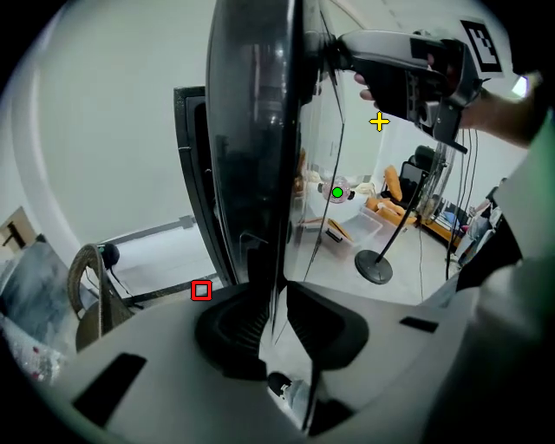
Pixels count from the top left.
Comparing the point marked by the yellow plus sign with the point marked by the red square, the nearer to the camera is the point marked by the red square.
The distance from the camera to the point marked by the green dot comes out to 118 cm.
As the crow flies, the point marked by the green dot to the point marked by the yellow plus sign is 130 cm.
